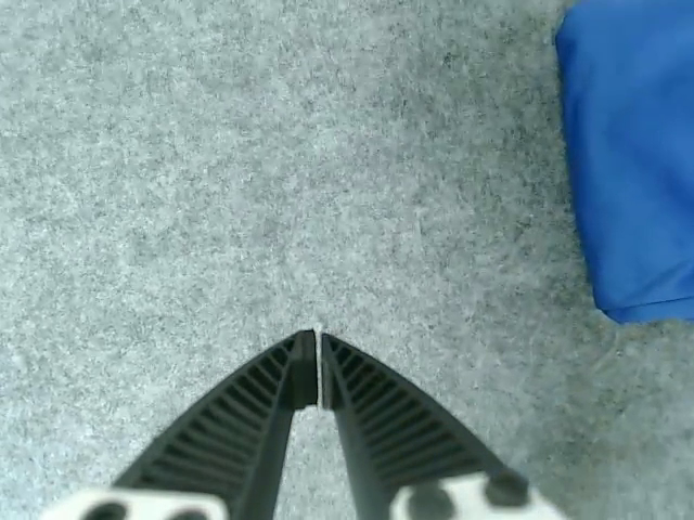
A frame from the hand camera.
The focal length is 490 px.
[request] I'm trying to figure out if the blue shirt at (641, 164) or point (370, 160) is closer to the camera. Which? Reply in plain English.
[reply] The blue shirt at (641, 164) is nearer the lens.
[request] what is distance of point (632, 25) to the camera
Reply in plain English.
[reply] I'd say 0.21 meters.
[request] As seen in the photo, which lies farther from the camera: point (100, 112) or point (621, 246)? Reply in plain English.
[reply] I'd go with point (100, 112).
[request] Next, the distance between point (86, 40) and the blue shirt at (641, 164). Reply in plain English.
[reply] Straight line: 0.27 meters.
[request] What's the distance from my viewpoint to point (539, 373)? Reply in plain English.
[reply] Its depth is about 0.25 meters.
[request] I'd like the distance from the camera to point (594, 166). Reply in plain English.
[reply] It's 0.22 meters away.
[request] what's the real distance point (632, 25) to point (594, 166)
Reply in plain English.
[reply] Just about 0.06 meters.
